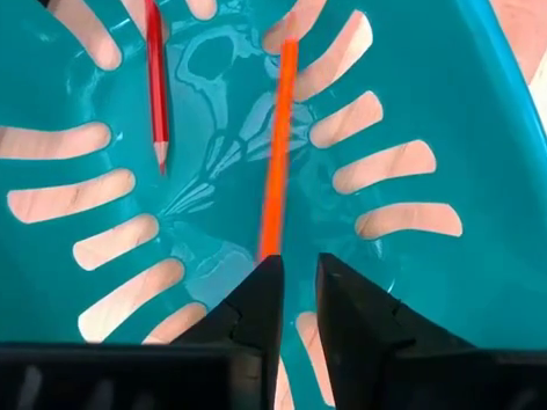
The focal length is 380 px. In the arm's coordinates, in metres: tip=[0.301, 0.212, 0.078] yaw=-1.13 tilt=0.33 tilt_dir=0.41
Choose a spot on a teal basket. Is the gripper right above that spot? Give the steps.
Teal basket: at (472, 167)
Where the gripper would land: (284, 240)
Gap right in the image ≈ 0.052 m
Gap up in the image ≈ 0.031 m
Image right, in the arm's axes = (cos(yaw), sin(yaw)) = (cos(-1.13), sin(-1.13)) = (0.427, -0.904)
Image up, in the arm's axes = (-sin(yaw), cos(yaw)) = (0.904, 0.427)
Move = gap right · image right + gap up · image up = 0.052 · (0.427, -0.904) + 0.031 · (0.904, 0.427) = (0.050, -0.034) m
Target = tip + move = (0.301, 0.212) + (0.050, -0.034) = (0.351, 0.178) m
Length of the move = √(0.050² + (-0.034)²) = 0.060 m
Lined up (within 0.02 m)? 0.060 ≥ 0.02, so no
